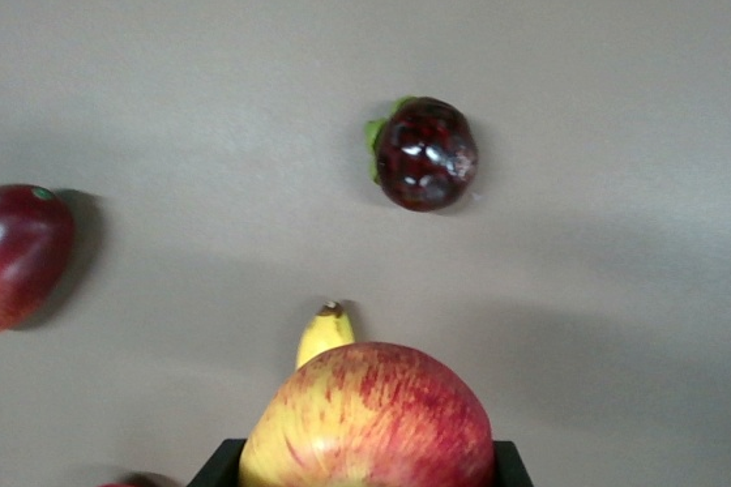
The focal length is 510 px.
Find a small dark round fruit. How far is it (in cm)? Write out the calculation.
Pixel: (426, 148)
Edge pixels: (394, 200), (457, 110)
Size in the image = √((457 - 394)² + (200 - 110)²) = 110 px
True size ≈ 5.8 cm
Depth = focal length × true size / size in the image = 510 × 5.8 / 110 = 26.9 cm
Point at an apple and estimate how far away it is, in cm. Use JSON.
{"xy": [367, 458], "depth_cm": 12.0}
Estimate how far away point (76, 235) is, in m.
0.344
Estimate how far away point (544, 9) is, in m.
0.293
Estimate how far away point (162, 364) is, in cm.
35.4
